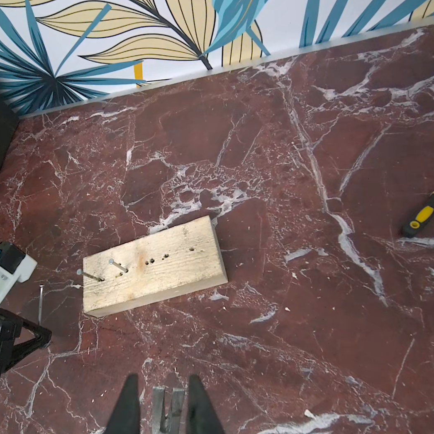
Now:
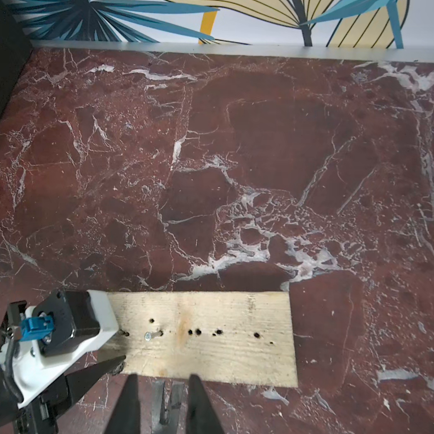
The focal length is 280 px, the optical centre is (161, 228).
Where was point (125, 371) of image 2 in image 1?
[104, 305]
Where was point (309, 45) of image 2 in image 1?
[210, 68]
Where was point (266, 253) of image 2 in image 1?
[198, 203]
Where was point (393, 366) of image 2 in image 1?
[294, 249]
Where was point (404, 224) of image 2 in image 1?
[285, 157]
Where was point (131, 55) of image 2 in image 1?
[90, 105]
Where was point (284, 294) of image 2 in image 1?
[208, 219]
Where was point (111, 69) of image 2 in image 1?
[77, 118]
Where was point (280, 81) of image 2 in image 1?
[192, 94]
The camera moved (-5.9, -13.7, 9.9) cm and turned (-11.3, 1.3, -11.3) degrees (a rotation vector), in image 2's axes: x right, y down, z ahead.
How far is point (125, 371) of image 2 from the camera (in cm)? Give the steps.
Same point in image 1: (104, 305)
Lens distortion: small, but non-square pixels can throw off triangulation
Depth by eye ≈ 29.5 cm
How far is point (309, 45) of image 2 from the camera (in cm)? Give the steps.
Same point in image 1: (210, 68)
Lens distortion: small, but non-square pixels can throw off triangulation
Depth by eye ≈ 41.3 cm
